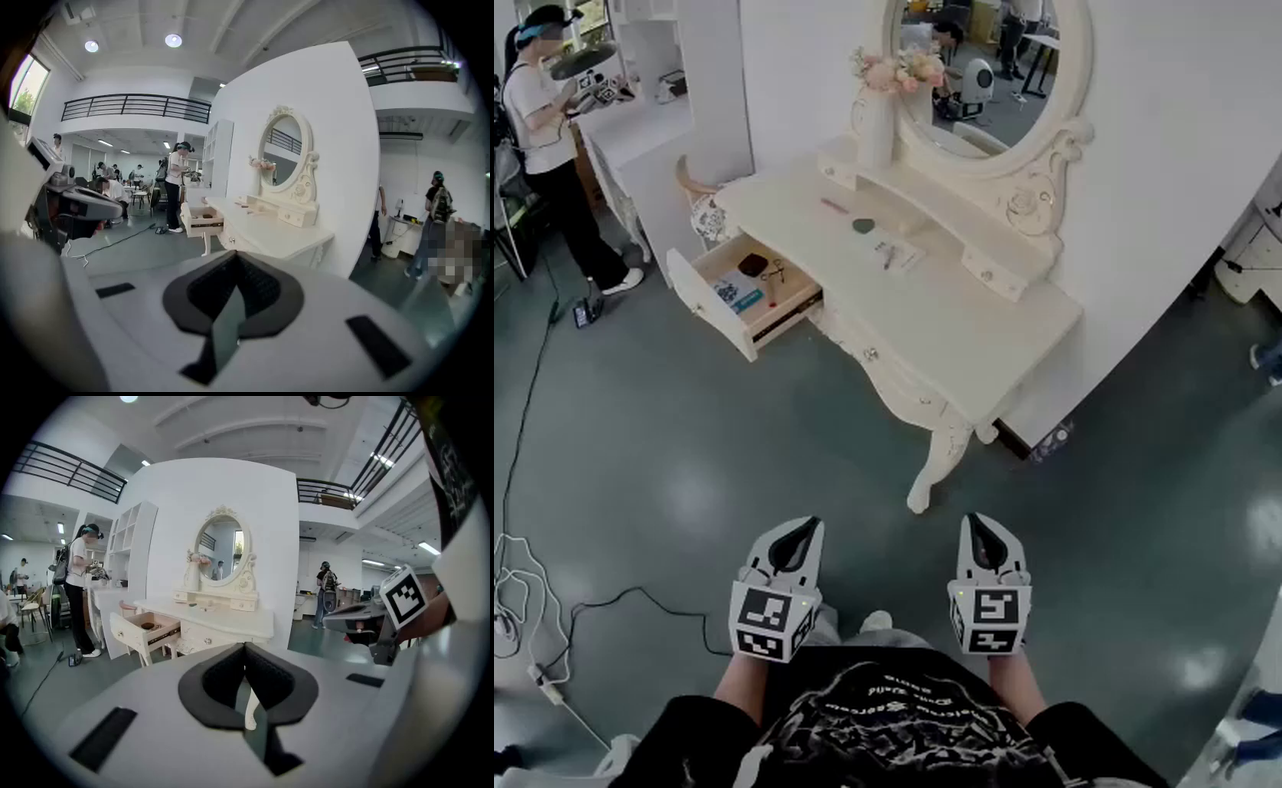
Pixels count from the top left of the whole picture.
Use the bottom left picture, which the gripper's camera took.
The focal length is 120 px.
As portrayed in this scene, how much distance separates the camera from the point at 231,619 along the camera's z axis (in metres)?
0.593

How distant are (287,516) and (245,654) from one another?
40.56 inches

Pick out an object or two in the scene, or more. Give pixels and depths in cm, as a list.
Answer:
- table [222,618]: 59.0 cm

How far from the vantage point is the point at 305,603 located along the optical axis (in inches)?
137.54

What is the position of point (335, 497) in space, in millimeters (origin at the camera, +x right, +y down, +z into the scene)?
(2485, -2519, 2143)

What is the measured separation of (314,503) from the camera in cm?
228.2

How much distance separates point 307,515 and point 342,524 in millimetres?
929

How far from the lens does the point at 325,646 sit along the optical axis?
196.5 cm

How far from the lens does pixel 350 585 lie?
312.4 cm

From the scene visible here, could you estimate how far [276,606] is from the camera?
867mm

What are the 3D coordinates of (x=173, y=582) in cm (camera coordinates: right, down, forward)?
(-73.1, -6.5, 109.0)

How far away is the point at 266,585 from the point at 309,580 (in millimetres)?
3290

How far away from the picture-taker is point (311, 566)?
3.470 meters

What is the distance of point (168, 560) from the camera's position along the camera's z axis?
1.105 m

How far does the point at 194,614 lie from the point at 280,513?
3.210 ft

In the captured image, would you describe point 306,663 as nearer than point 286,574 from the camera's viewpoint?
Yes

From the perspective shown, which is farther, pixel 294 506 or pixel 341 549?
pixel 341 549

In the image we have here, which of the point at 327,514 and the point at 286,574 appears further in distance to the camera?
the point at 327,514
